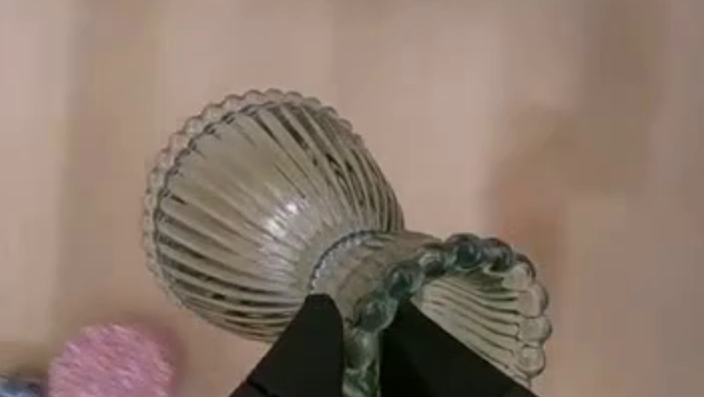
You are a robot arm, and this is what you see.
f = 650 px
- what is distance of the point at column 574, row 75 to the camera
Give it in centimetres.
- The depth is 37.8 centimetres.
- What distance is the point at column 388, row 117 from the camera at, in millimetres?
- The camera is 364 millimetres from the point at column 388, row 117.
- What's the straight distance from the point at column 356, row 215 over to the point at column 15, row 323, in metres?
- Looks like 0.277 metres.
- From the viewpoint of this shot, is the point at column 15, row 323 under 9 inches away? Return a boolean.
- False
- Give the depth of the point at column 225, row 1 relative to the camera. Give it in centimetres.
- I'd estimate 35.4 centimetres.
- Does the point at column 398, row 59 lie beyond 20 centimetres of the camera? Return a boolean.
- True
